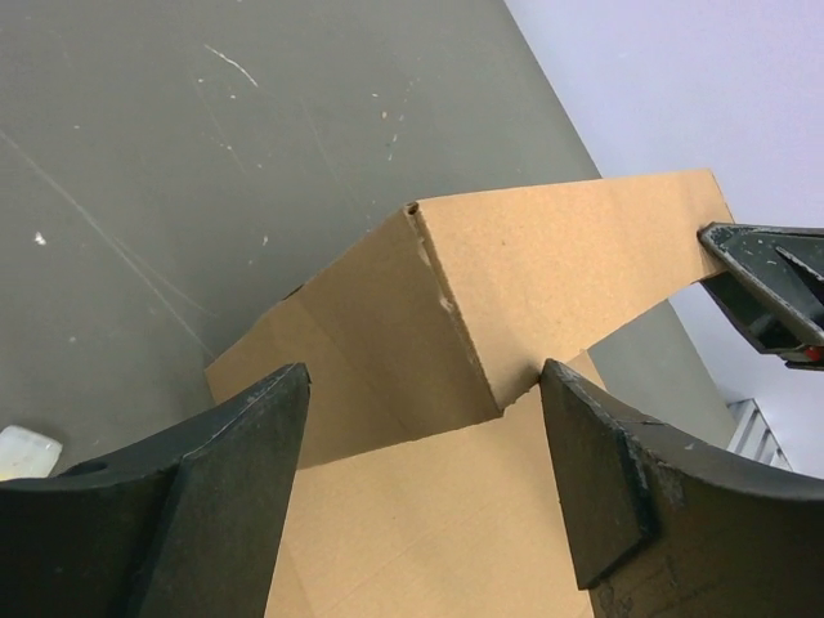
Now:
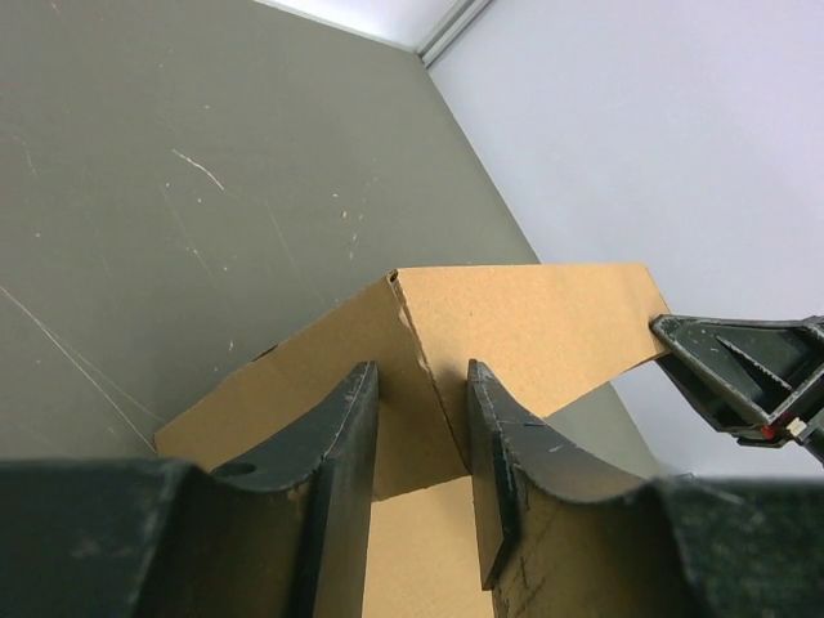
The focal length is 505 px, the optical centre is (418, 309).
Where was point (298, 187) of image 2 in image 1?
[334, 85]
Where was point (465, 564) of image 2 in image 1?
[497, 460]
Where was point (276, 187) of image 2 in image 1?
[311, 85]
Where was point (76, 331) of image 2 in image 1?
[118, 221]
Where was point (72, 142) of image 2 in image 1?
[105, 35]
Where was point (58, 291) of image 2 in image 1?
[99, 182]
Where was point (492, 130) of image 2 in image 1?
[551, 26]
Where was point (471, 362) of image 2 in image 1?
moved
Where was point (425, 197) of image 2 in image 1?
[472, 98]
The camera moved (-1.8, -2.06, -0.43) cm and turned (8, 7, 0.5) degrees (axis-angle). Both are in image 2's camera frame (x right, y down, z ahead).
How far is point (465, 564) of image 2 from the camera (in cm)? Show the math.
Same point in image 1: (497, 460)
Lens distortion: small
Corrected for the turn = (497, 460) rotated by (-8, -7, -0.5) degrees = (439, 538)
Parallax in x = 439 - 465 = -26 px
Pixels from centre = 439 - 418 = 21 px
Depth = (focal length * move right - pixels from centre * move ahead) / parallax = (505 * (-1.8) - 21 * (-0.43)) / (-26) = (-909 - (-9.03)) / (-26) = -899.97 / (-26) = 34.6 cm
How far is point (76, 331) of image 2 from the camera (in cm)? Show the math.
Same point in image 1: (118, 221)
Lens distortion: small
Corrected for the turn = (118, 221) rotated by (-8, -7, -0.5) degrees = (32, 291)
Parallax in x = 32 - 76 = -44 px
Pixels from centre = 32 - 418 = -386 px
Depth = (focal length * move right - pixels from centre * move ahead) / parallax = (505 * (-1.8) - (-386) * (-0.43)) / (-44) = (-909 - 165.98) / (-44) = -1074.98 / (-44) = 24.4 cm
